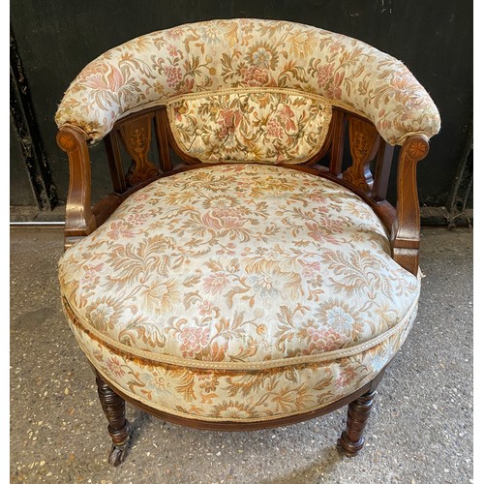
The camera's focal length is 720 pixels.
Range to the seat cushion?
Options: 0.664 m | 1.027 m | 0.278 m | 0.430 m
1.027 m
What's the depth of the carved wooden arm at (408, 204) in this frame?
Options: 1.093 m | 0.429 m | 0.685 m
1.093 m
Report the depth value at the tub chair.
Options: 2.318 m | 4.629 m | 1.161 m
1.161 m
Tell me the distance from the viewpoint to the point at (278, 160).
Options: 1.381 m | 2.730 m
1.381 m
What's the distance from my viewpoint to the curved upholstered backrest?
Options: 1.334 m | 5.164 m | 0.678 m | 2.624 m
1.334 m
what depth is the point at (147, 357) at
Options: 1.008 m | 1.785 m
1.008 m
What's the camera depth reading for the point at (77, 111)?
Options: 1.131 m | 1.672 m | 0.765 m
1.131 m
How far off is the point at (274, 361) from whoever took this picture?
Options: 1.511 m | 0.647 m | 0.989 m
0.989 m
